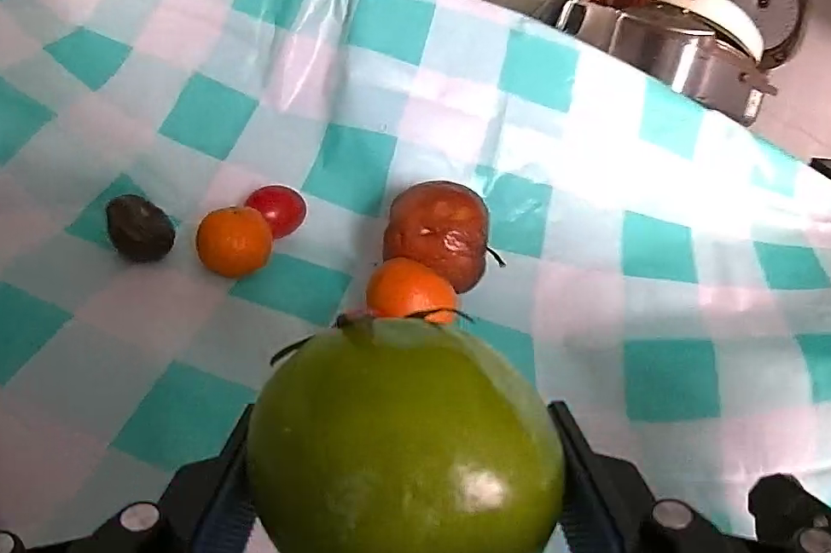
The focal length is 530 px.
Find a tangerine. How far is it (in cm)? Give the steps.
Pixel: (233, 243)
Opposite edges: (234, 206), (234, 278)
Size in the image = 278 - 206 = 72 px
Real size: about 3.8 cm
Distance from the camera = focal length * real size / size in the image = 530 * 3.8 / 72 = 28.0 cm
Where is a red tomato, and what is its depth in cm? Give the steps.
Pixel: (281, 204)
Opposite edges: (261, 187), (297, 227)
Size in the image = sqrt((297 - 261)^2 + (227 - 187)^2) = 54 px
Real size: about 3.3 cm
Distance from the camera = focal length * real size / size in the image = 530 * 3.3 / 54 = 32.4 cm
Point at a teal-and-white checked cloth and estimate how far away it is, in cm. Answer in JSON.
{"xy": [726, 324], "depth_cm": 28.5}
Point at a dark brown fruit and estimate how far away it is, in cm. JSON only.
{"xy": [138, 227], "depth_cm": 24.9}
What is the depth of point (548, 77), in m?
0.350
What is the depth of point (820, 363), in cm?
23.2
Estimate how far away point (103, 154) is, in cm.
28.2
